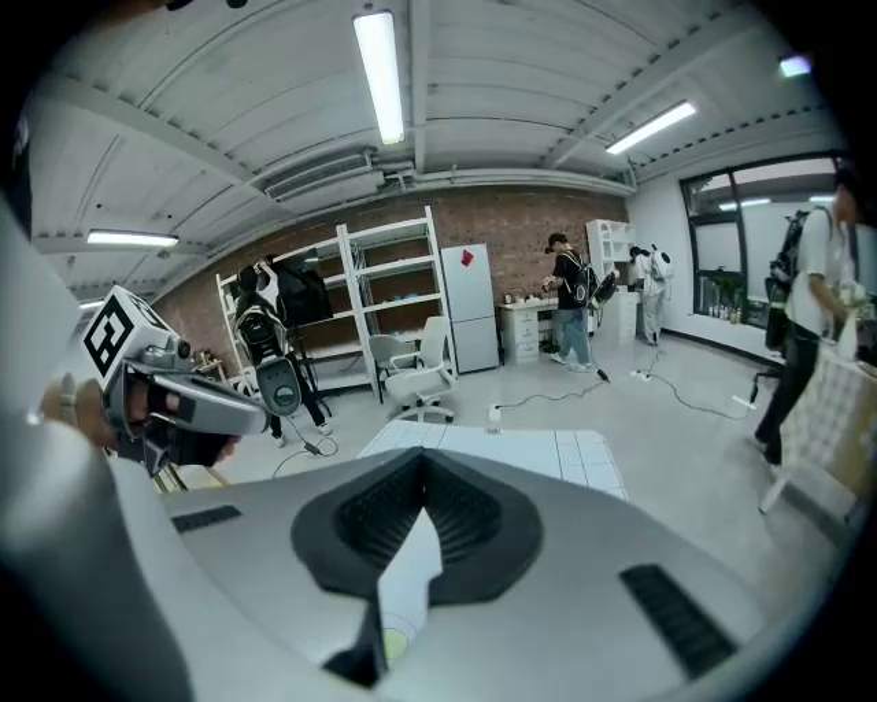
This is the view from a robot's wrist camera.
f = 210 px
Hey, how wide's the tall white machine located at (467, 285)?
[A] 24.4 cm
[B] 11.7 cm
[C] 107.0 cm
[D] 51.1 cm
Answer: D
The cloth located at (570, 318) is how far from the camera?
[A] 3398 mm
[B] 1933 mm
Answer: B
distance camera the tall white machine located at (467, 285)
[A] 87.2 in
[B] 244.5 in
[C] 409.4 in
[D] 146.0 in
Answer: A
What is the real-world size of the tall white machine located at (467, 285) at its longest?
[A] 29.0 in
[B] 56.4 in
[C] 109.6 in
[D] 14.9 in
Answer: B
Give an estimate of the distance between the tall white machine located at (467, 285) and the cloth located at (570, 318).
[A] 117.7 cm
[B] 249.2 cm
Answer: A
